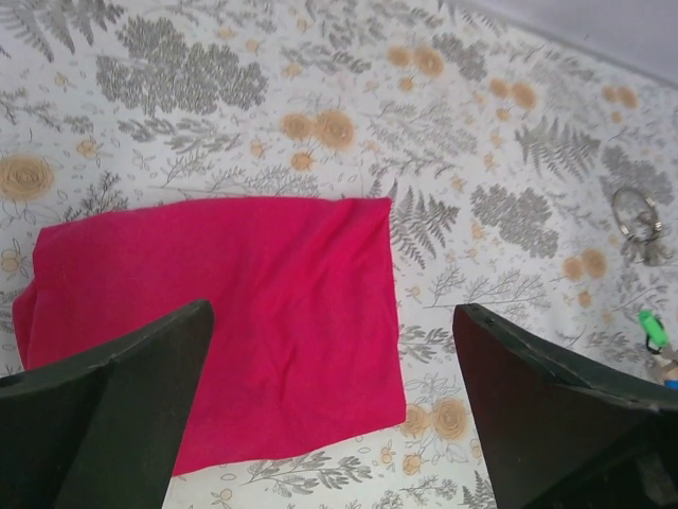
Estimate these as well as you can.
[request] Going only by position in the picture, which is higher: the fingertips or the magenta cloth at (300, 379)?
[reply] the fingertips
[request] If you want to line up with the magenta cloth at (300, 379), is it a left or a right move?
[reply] left
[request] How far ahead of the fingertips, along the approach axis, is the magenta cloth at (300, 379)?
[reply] 2.4 in
